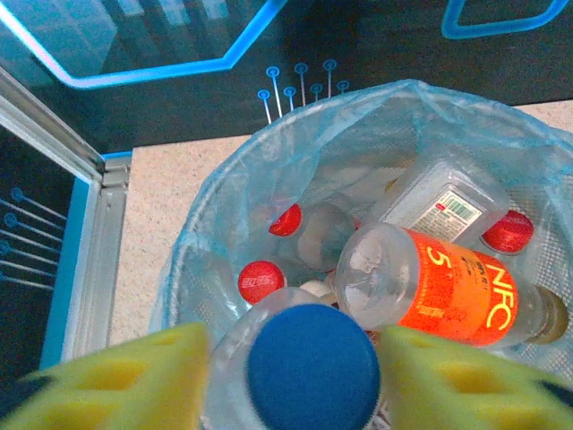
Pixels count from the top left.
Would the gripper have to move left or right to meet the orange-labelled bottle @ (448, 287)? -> Right, judging by the image.
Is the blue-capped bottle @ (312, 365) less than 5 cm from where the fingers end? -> Yep
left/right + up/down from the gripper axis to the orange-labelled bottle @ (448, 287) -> You'd move 79 mm to the right and 39 mm down.
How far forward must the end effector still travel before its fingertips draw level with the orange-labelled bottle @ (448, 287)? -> About 73 mm.
